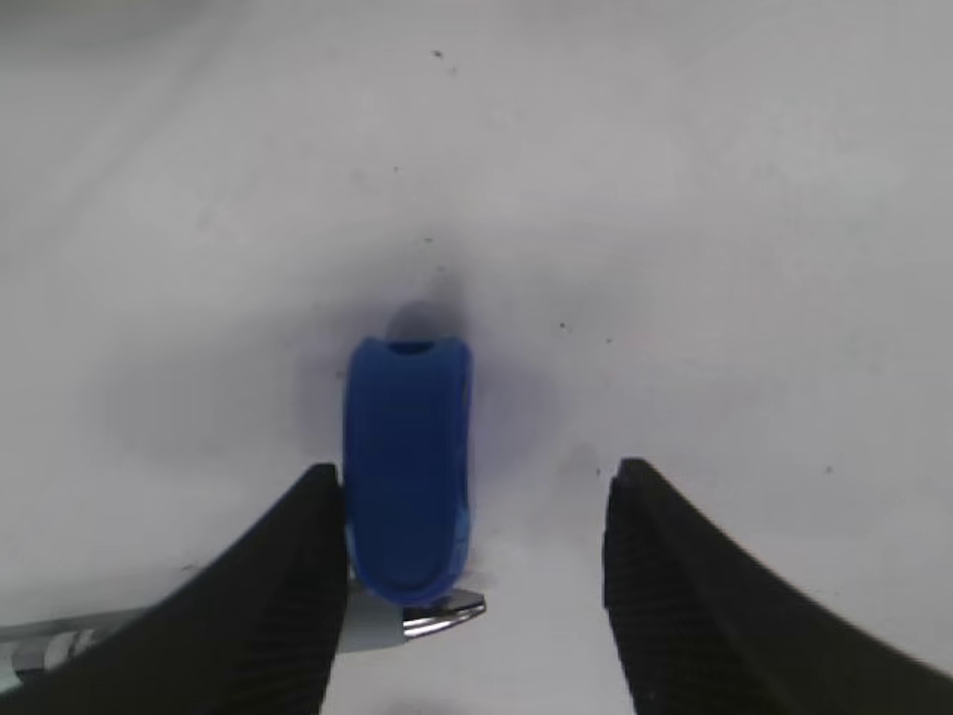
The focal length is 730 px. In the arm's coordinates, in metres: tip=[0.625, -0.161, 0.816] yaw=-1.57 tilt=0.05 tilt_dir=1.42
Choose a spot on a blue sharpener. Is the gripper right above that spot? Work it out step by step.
Blue sharpener: at (408, 388)
Going straight down, the gripper lands at: (472, 483)
Error right in the image ≈ -0.010 m
Error up in the image ≈ 0.019 m
Image right, in the arm's axes = (cos(yaw), sin(yaw)) = (cos(-1.57), sin(-1.57)) = (0.001, -1.000)
Image up, in the arm's axes = (-sin(yaw), cos(yaw)) = (1.000, 0.001)
Move = error right · image right + error up · image up = -0.010 · (0.001, -1.000) + 0.019 · (1.000, 0.001) = (0.019, 0.010) m
New position = tip + move = (0.625, -0.161) + (0.019, 0.010) = (0.644, -0.151) m
Length of the move = √(0.019² + 0.010²) = 0.021 m
Lined up (within 0.02 m)? 0.021 ≥ 0.02, so no
